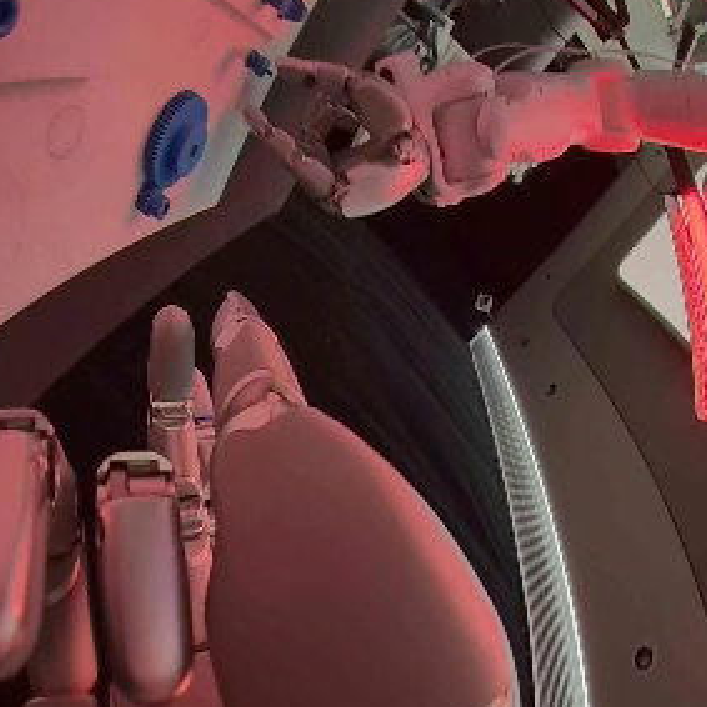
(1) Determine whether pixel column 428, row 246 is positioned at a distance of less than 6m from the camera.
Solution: Yes.
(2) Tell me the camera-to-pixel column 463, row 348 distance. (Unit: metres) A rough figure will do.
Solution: 3.1m.
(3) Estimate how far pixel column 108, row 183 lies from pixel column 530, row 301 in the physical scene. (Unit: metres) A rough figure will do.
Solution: 3.2m.
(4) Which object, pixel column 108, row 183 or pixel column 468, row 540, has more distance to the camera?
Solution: Pixel column 468, row 540.
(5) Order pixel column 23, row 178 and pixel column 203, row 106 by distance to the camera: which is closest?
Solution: Pixel column 23, row 178.
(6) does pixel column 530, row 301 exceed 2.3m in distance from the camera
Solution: Yes.
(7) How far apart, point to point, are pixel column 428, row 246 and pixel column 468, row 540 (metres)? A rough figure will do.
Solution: 2.0m.
